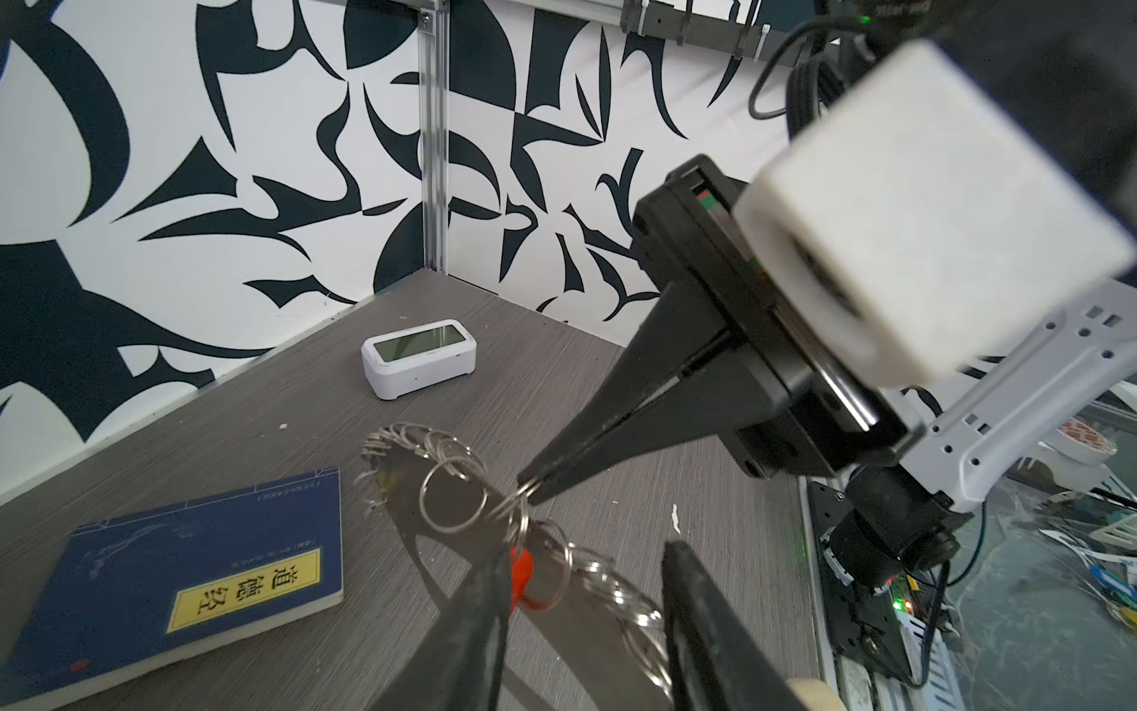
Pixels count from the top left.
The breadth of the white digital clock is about 3.2in.
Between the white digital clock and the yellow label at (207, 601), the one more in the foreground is the yellow label.
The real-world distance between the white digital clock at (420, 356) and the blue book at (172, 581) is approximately 11.0in.
